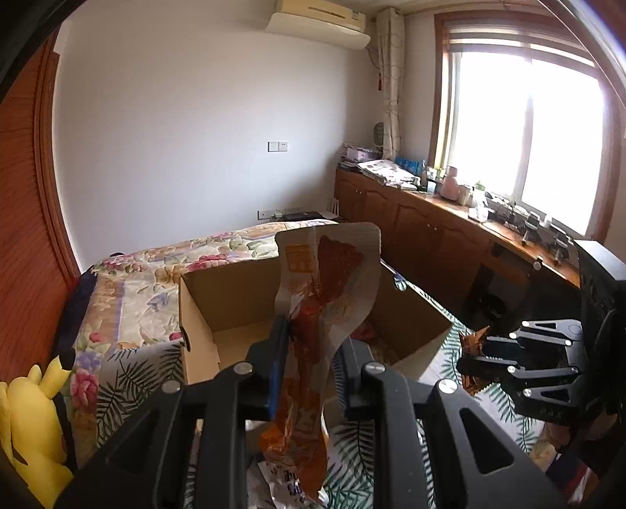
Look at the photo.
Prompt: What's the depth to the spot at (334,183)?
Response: 88.0 in

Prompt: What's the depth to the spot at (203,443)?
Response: 1.7 in

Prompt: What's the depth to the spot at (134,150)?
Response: 49.9 in

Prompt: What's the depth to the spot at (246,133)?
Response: 64.4 in

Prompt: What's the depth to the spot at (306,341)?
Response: 3.9 in

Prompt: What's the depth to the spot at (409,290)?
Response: 12.8 in

